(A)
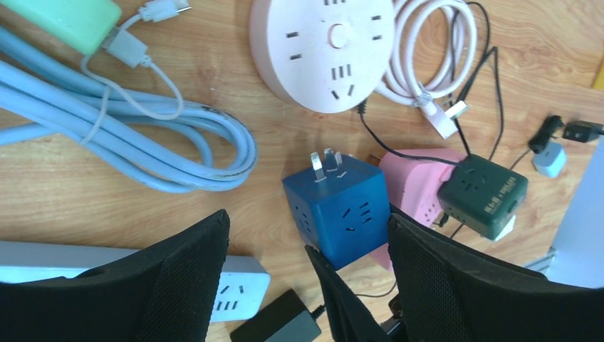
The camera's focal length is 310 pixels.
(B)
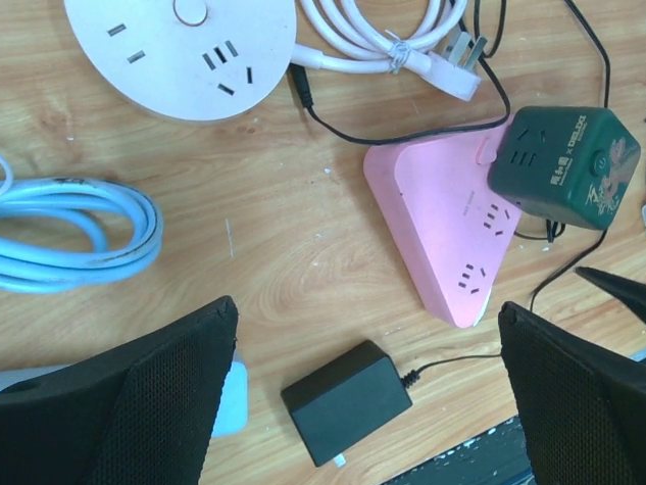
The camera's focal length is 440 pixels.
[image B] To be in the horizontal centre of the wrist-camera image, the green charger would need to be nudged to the left.
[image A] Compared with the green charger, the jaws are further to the right in the image.
